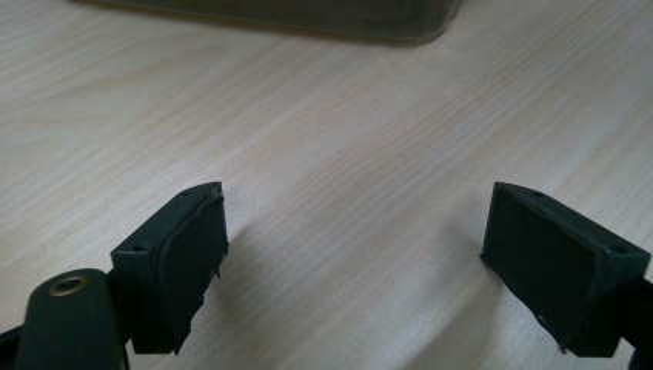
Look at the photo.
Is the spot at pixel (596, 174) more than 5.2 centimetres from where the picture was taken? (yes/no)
yes
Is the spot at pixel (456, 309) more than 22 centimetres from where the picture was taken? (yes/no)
no
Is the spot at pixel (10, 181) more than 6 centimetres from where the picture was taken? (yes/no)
yes
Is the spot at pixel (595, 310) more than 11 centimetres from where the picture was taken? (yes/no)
no
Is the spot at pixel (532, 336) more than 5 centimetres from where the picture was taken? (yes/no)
yes
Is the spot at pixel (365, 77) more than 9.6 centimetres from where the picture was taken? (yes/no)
yes
